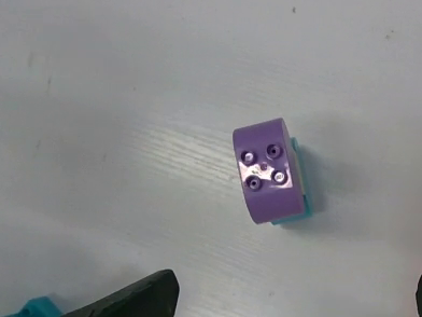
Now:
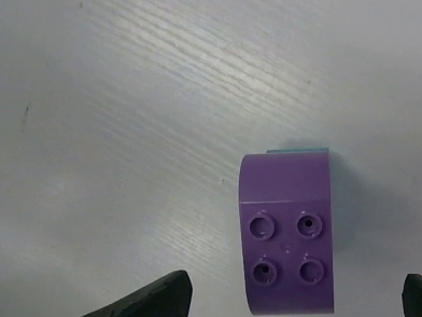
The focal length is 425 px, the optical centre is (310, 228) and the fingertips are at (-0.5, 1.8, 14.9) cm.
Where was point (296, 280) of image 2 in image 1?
[272, 185]
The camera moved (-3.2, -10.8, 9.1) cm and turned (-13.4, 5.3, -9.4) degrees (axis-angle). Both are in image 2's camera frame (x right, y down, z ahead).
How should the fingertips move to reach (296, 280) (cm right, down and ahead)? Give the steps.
Match in image 1: (272, 185)
Lens distortion: small
With the camera's turn undone = (272, 185) rotated by (13.4, -5.3, 9.4) degrees = (245, 70)
Shift in y = 70 - 280 = -210 px
Pixels from centre = 70 - 228 = -158 px
Depth = (focal length · move down - pixels from centre · move ahead) / shift = (425 · (-10.8) - (-158) · 9.1) / (-210) = (-4590 - (-1437.8)) / (-210) = -3152.2 / (-210) = 15.0 cm
Right of the camera = (x - centre x) · depth / focal length = (296 - 310) · 15.0 / 425 = -0.5 cm
Down from the camera = (y - centre y) · depth / focal length = (280 - 228) · 15.0 / 425 = 1.8 cm
From the fingertips = (right, down, depth) - fingertips = (-0.5, 1.8, 15.0) - (-0.5, 1.8, 14.9) = (0.0, 0.0, 0.1) cm
Between the fingers? yes
